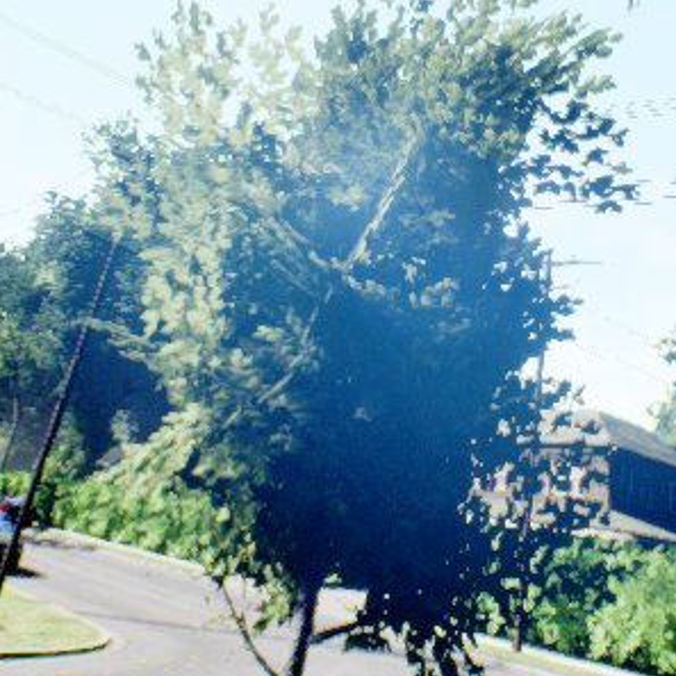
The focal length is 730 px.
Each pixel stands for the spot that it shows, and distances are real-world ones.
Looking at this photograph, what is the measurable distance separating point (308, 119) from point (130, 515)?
4227 centimetres

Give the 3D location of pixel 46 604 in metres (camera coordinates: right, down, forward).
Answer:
(-6.43, 5.79, 19.63)

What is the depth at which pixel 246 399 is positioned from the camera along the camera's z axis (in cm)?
399

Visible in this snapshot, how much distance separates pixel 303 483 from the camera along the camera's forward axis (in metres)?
4.36

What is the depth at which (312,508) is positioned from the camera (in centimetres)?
535

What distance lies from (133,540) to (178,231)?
44.0 meters

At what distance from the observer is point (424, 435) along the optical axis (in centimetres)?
518

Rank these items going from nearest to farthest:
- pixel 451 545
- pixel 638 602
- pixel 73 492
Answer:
1. pixel 451 545
2. pixel 638 602
3. pixel 73 492

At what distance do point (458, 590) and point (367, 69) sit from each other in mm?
3654

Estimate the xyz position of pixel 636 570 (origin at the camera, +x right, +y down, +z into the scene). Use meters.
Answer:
(8.53, 6.36, 21.01)

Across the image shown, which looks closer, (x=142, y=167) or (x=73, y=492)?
(x=142, y=167)

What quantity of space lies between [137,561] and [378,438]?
113 feet

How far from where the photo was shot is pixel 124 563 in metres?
34.6

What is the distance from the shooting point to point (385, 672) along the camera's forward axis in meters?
16.7

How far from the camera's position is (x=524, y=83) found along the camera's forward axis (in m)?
5.05

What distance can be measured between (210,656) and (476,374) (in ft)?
41.1

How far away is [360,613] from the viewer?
18.3 feet

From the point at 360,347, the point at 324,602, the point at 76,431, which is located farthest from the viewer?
the point at 76,431

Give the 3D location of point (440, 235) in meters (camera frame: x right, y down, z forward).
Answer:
(0.73, -0.74, 5.01)

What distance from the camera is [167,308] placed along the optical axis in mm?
4122

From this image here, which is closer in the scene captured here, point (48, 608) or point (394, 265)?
point (394, 265)

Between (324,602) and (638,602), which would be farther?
(324,602)

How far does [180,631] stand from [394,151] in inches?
647
